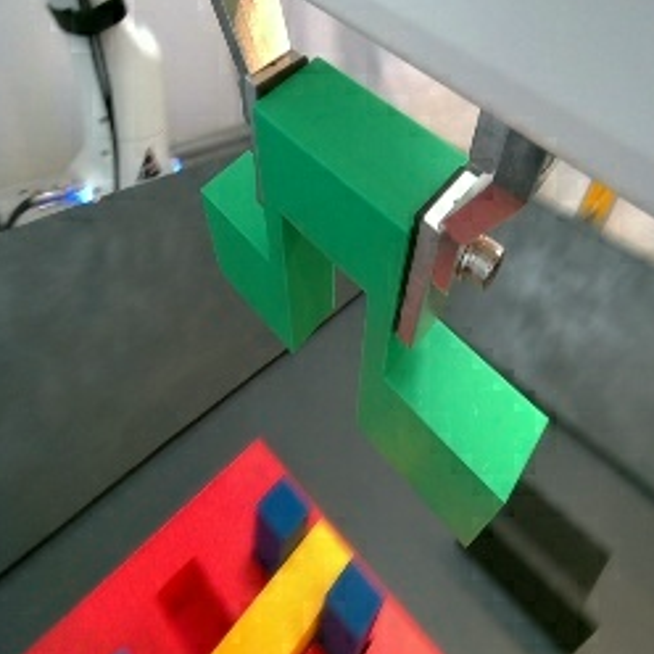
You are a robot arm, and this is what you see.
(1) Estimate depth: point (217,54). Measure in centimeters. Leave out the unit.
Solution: 96.3
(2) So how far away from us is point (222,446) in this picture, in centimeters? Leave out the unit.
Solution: 46.0
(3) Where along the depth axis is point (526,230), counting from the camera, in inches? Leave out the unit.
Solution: 24.7
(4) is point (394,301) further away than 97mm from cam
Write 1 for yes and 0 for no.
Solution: 1
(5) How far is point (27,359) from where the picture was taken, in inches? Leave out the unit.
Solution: 14.4
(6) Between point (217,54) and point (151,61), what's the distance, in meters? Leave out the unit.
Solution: 0.501
